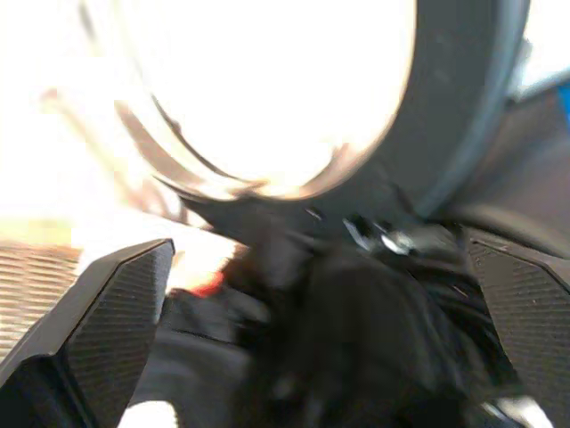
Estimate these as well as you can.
Determine whether the spot at (466,20) is positioned at a distance of less than 4 in from the camera. (Y/N) Answer: N
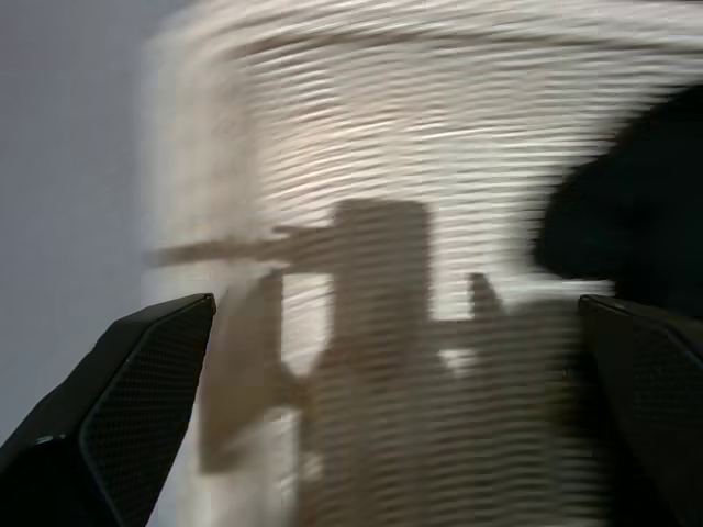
Determine whether the spot at (115,392) is positioned at a distance of less than 1.4 in from the camera. (Y/N) Answer: N
